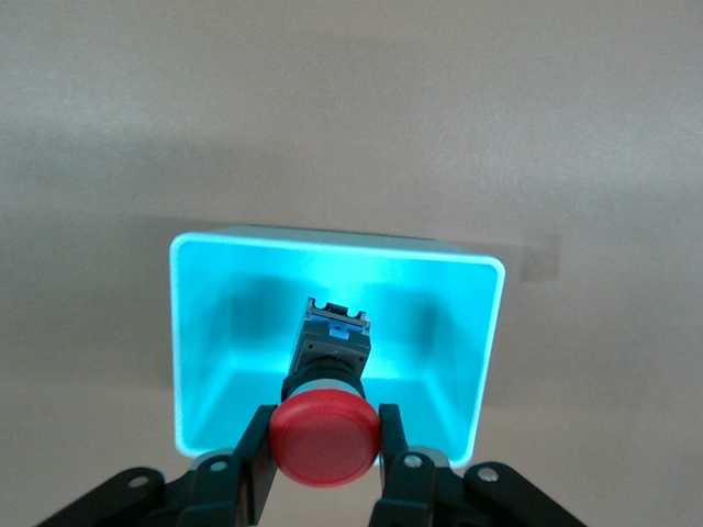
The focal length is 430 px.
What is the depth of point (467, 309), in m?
0.218
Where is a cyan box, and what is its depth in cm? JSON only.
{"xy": [243, 280], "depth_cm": 25.1}
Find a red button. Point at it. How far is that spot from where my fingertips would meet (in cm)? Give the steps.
Where the fingertips would meet: pixel (328, 429), depth ≈ 16.4 cm
Red button: pixel (323, 430), depth ≈ 13.4 cm
Forward = object depth - fingertip depth = 13.4 - 16.4 = -3.0 cm
Right of the fingertips ≈ 0.0 cm
Down from the fingertips ≈ -1.1 cm
Distance = sqrt(forward^2 + right^2 + down^2) = sqrt((-3.0)^2 + 0.0^2 + (-1.1)^2) = 3.2 cm
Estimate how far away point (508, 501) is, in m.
0.097
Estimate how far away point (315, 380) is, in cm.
14.6
